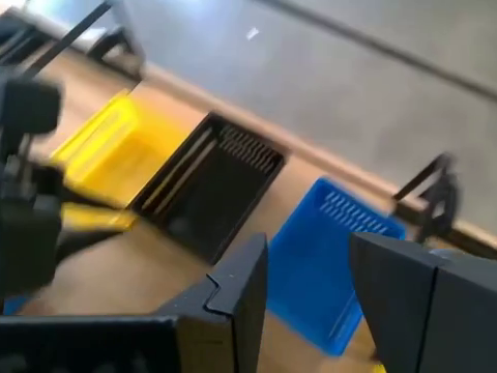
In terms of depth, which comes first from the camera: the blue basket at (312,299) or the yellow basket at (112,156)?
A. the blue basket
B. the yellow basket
A. the blue basket
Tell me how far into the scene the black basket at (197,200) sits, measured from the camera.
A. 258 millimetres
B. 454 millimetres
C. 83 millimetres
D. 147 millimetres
B. 454 millimetres
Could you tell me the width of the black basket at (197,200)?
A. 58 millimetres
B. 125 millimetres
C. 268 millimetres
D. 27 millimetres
B. 125 millimetres
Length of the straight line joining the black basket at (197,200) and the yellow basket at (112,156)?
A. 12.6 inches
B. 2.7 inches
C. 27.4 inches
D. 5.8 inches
D. 5.8 inches
